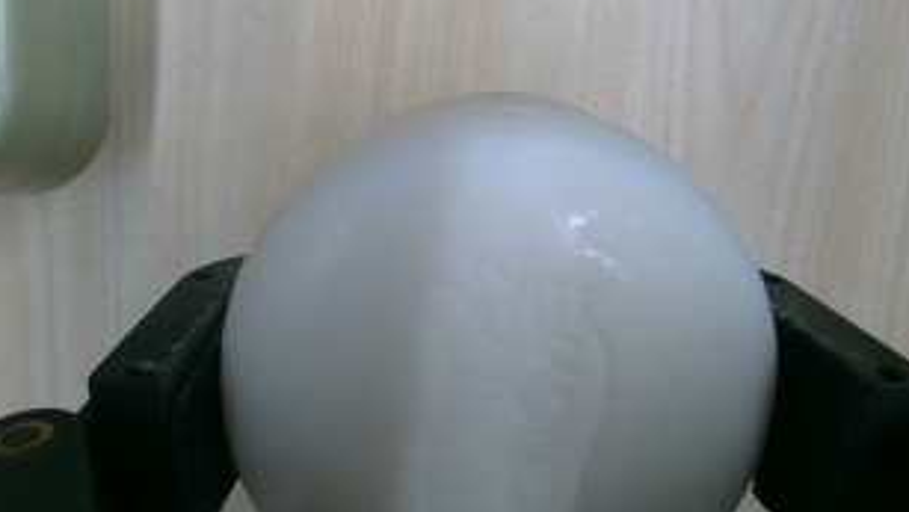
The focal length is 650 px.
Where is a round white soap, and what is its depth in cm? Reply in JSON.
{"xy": [501, 324], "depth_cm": 6.5}
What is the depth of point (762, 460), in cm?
8.2
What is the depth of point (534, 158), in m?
0.067
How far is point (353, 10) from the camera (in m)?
0.138
